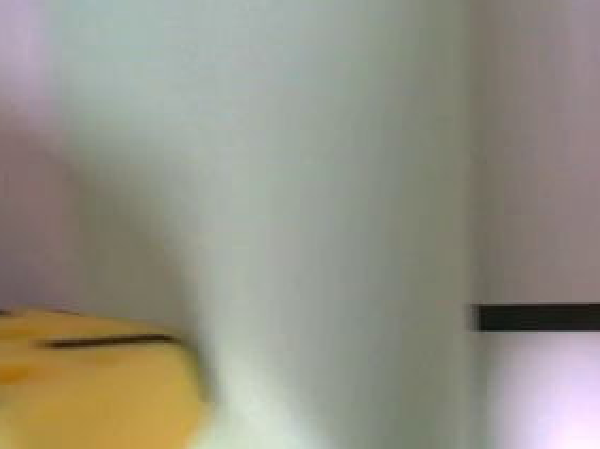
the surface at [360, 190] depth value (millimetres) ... 128
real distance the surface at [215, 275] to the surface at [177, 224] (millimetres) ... 11
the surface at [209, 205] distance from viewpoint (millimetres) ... 145
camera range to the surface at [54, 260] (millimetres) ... 168
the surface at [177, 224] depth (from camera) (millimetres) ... 149
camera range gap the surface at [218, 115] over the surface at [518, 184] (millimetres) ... 26
